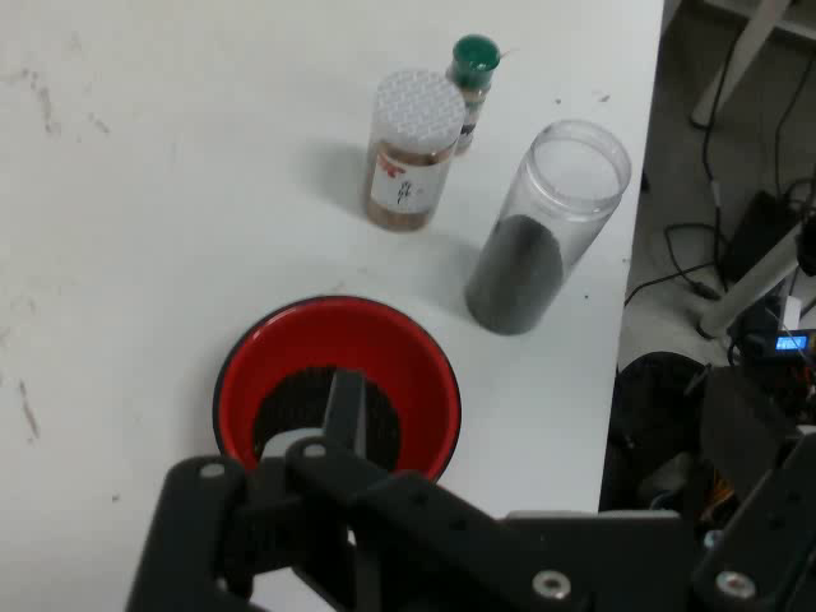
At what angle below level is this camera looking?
61 degrees.
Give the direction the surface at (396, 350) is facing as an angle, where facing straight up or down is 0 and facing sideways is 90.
70 degrees.
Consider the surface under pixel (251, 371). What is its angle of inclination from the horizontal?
71 degrees.
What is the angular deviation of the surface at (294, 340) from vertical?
19 degrees.
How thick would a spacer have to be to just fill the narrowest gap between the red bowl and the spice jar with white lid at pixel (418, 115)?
3.8 inches.
